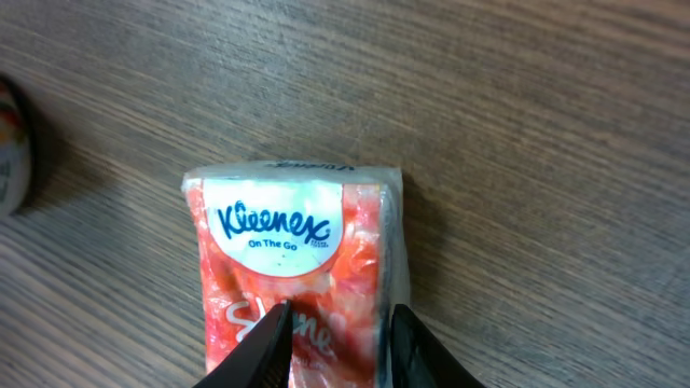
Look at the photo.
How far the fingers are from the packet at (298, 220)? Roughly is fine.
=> Looks like 3 cm.
